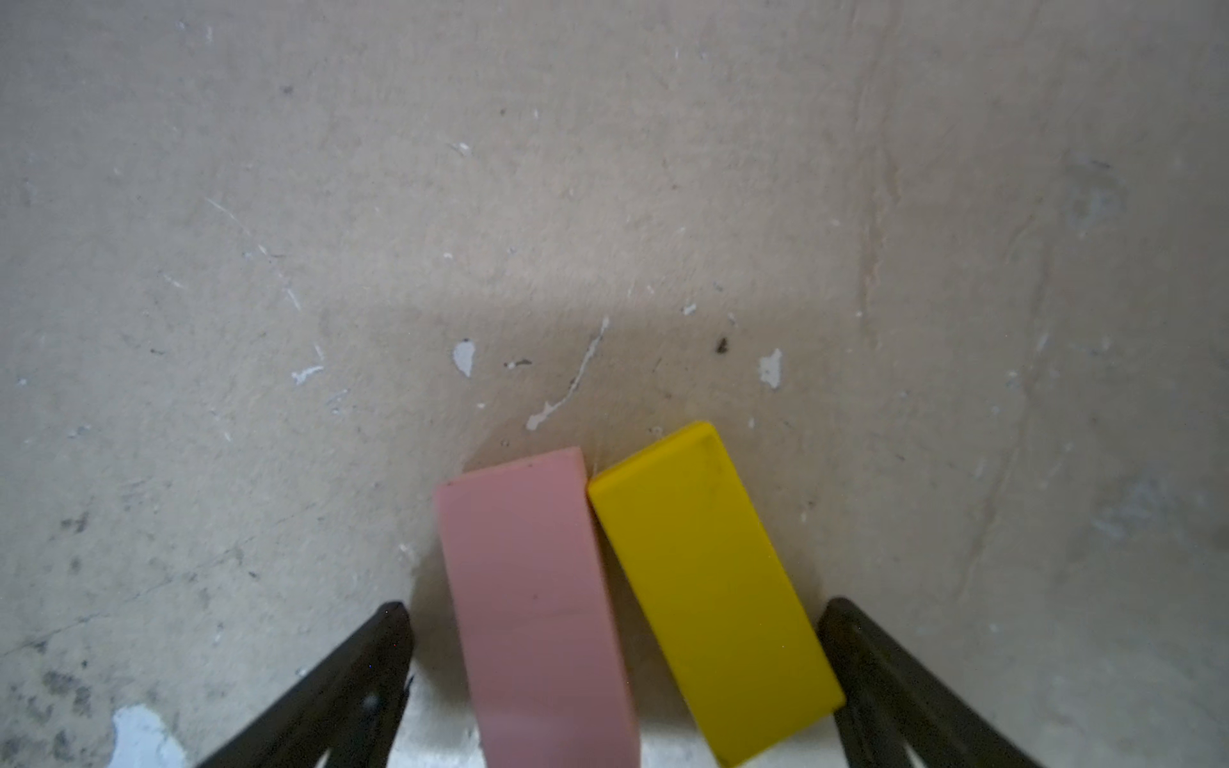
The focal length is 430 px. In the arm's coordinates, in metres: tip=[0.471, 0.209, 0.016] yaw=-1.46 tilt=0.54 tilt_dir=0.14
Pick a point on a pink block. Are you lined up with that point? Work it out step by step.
Pink block: pixel (522, 561)
Spot straight below the gripper: (608, 629)
Gap right in the picture ≈ -0.016 m
Gap up in the picture ≈ 0.017 m
Picture right, in the arm's axes = (cos(yaw), sin(yaw)) = (cos(-1.46), sin(-1.46)) = (0.111, -0.994)
Picture up, in the arm's axes = (-sin(yaw), cos(yaw)) = (0.994, 0.111)
Move = gap right * picture right + gap up * picture up = -0.016 * (0.111, -0.994) + 0.017 * (0.994, 0.111) = (0.015, 0.018) m
Goal = tip + move = (0.471, 0.209) + (0.015, 0.018) = (0.486, 0.227) m
Length of the move = sqrt(0.015^2 + 0.018^2) = 0.023 m
Lined up (within 0.02 m)? 0.023 >= 0.02, so no
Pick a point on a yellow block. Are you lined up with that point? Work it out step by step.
Yellow block: pixel (676, 513)
Spot straight below the gripper: (608, 629)
Gap right in the picture ≈ 0.014 m
Gap up in the picture ≈ 0.026 m
Picture right, in the arm's axes = (cos(yaw), sin(yaw)) = (cos(-1.46), sin(-1.46)) = (0.111, -0.994)
Picture up, in the arm's axes = (-sin(yaw), cos(yaw)) = (0.994, 0.111)
Move = gap right * picture right + gap up * picture up = 0.014 * (0.111, -0.994) + 0.026 * (0.994, 0.111) = (0.027, -0.011) m
Goal = tip + move = (0.471, 0.209) + (0.027, -0.011) = (0.498, 0.198) m
Length of the move = sqrt(0.027^2 + (-0.011)^2) = 0.029 m
Lined up (within 0.02 m)? 0.029 >= 0.02, so no
